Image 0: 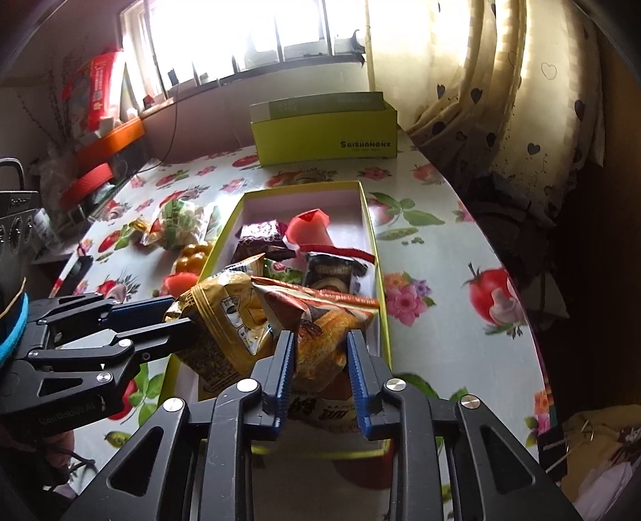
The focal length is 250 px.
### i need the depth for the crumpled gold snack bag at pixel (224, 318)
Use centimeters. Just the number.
13.4

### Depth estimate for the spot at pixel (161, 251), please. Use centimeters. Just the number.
30.4

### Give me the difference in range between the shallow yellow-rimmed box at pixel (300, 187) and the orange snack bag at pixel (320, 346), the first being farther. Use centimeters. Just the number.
18.3

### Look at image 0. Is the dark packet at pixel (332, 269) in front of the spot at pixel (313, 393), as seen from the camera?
no

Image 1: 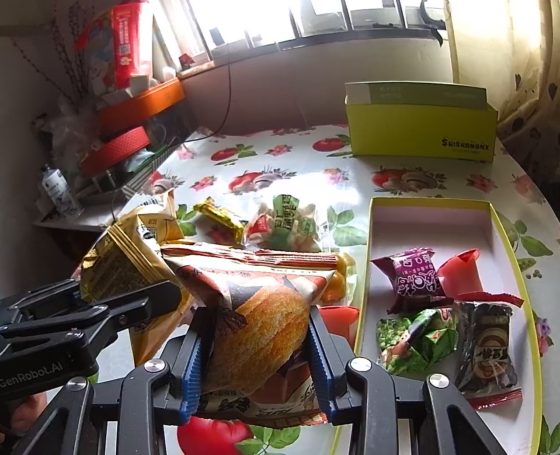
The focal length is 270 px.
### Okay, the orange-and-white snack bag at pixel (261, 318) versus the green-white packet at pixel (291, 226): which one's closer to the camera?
orange-and-white snack bag

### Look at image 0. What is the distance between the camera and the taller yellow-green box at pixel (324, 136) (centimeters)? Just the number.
41.7

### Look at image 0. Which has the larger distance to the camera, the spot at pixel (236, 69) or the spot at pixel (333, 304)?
spot at pixel (236, 69)

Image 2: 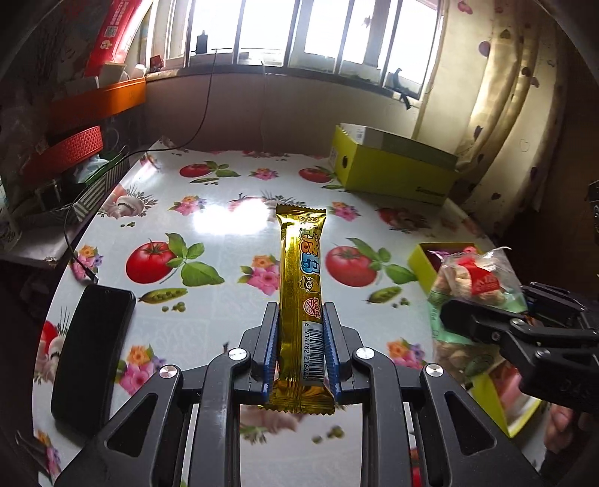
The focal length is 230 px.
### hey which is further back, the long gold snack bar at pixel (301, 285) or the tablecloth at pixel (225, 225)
tablecloth

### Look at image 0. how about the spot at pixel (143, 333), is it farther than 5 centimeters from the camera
yes

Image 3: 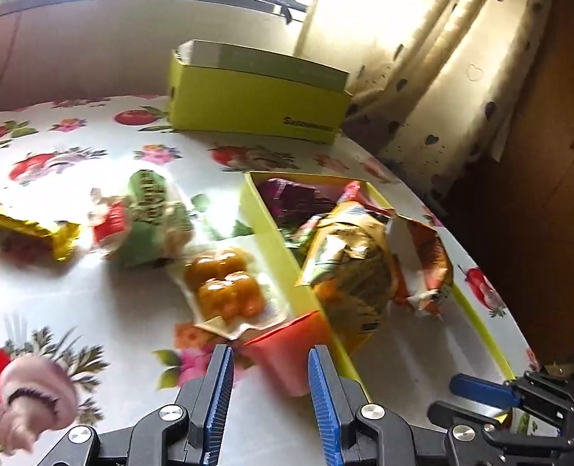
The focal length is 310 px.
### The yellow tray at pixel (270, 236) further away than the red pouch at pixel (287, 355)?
yes

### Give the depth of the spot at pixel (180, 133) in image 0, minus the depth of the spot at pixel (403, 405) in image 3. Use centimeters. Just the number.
48.5

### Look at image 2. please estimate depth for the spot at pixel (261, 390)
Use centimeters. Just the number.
6.6

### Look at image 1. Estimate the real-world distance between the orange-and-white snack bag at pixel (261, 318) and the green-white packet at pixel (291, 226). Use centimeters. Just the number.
19.6

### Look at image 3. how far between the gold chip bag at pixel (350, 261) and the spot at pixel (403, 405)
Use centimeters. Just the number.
10.9

